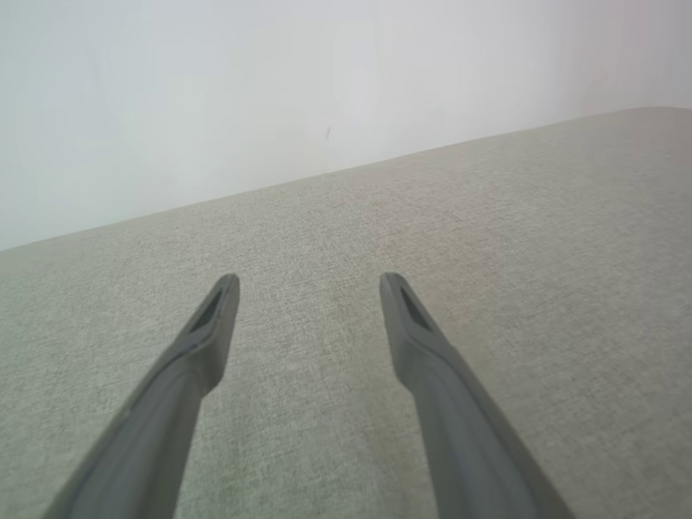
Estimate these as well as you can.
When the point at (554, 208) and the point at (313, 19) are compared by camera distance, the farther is the point at (313, 19).
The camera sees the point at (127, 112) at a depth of 433 mm.
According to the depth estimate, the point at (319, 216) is 275 mm from the camera.
